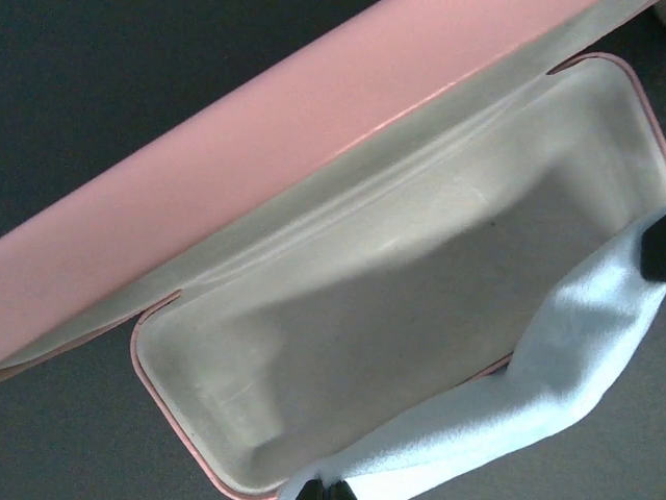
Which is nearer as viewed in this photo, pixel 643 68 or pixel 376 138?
pixel 376 138

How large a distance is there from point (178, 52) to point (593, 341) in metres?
0.14

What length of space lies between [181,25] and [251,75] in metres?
0.02

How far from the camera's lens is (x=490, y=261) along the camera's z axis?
0.452 ft

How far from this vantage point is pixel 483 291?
0.14 metres

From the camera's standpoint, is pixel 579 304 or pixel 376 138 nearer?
pixel 376 138

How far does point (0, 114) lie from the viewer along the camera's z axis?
0.12m

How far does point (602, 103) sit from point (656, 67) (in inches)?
0.88

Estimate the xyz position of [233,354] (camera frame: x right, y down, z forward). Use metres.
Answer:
(-0.031, 0.032, 0.136)

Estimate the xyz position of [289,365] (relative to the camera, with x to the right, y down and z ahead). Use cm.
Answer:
(-1.4, 3.5, 13.9)

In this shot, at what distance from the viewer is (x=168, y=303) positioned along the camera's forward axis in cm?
12.7

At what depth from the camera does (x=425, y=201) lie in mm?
133

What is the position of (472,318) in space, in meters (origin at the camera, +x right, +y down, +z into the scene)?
(0.043, 0.021, 0.139)

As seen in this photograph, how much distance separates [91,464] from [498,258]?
14.3 cm

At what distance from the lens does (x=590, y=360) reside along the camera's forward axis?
12.5cm

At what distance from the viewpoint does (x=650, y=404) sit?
0.15 meters

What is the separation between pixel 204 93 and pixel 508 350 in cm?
11.8

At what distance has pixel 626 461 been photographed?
5.95 inches

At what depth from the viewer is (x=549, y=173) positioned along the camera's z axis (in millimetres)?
134

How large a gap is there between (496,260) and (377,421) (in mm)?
62
